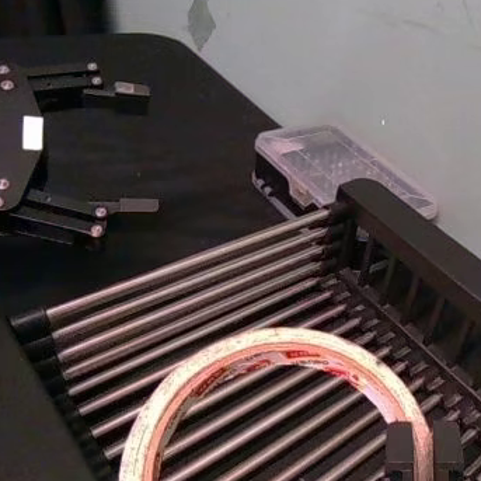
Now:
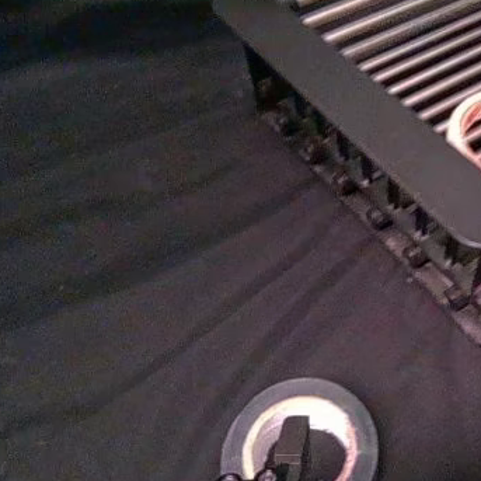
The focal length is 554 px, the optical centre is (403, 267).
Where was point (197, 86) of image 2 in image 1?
out of view
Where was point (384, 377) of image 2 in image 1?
out of view
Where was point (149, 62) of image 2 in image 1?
out of view
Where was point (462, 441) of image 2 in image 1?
out of view
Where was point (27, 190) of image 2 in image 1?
out of view
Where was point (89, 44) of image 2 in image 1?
out of view
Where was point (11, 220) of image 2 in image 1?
out of view
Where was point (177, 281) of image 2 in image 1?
out of view
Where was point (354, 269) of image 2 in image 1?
out of view
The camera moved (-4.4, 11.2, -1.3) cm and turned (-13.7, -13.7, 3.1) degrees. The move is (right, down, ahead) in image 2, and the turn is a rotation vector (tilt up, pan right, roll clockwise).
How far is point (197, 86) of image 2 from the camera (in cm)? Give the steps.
Match in image 1: out of view, so can't triangulate
Depth by eye ≈ 38.4 cm
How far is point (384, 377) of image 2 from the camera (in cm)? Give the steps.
Match in image 1: out of view, so can't triangulate
Depth by eye ≈ 25.4 cm
